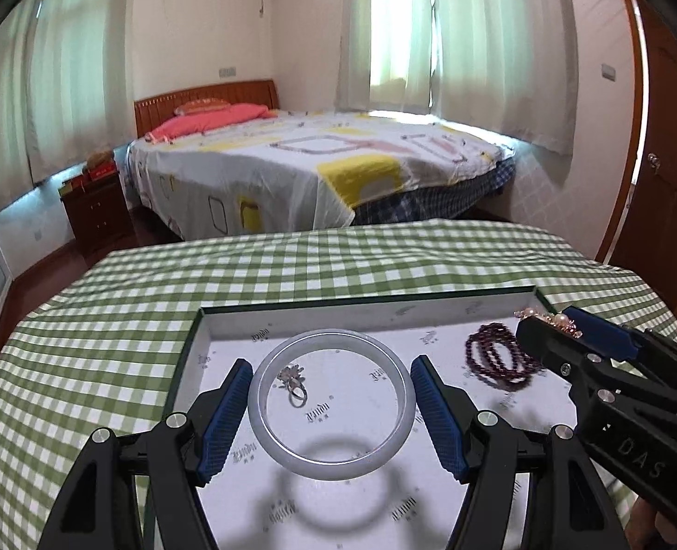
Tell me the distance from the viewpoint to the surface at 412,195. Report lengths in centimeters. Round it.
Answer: 64 cm
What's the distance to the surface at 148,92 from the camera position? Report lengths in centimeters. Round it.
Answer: 152 cm
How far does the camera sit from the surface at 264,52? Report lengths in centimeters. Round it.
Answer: 209 cm
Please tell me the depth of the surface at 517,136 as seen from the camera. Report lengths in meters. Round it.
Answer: 1.21 m
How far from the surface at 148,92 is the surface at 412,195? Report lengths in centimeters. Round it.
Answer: 228 cm
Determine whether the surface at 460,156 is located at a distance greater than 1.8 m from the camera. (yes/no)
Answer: no
